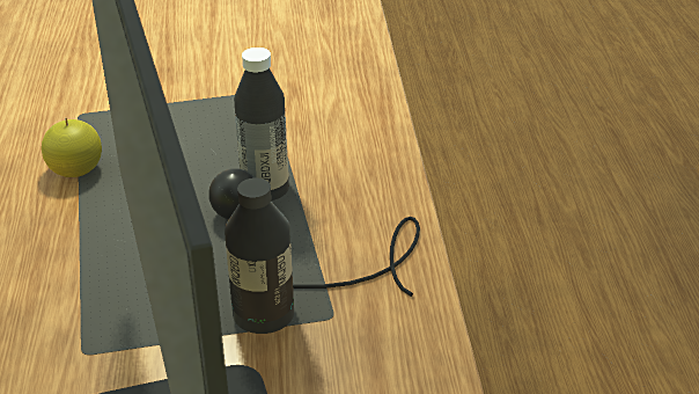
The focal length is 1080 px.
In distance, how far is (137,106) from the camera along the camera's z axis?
54.3cm

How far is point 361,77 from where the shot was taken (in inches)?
56.32

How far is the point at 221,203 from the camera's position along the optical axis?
45.25 inches

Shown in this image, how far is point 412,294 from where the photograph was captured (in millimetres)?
1081

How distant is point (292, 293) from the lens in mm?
1039

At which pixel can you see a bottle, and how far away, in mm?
(262, 123), 1148 mm

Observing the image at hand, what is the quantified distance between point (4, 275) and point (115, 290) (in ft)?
0.409

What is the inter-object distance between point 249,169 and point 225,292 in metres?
0.163

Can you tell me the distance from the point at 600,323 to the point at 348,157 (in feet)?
4.082

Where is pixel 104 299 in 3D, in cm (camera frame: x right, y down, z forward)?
(-24.7, 10.4, 107.9)

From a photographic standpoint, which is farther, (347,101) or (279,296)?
(347,101)

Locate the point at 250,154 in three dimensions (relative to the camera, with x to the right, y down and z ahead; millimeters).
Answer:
(-108, -46, 1175)

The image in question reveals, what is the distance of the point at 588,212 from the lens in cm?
267.2

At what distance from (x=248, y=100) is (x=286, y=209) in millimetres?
136

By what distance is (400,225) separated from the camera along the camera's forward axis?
1167 millimetres

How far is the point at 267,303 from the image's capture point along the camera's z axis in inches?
39.97

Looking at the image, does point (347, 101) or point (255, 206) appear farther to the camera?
point (347, 101)
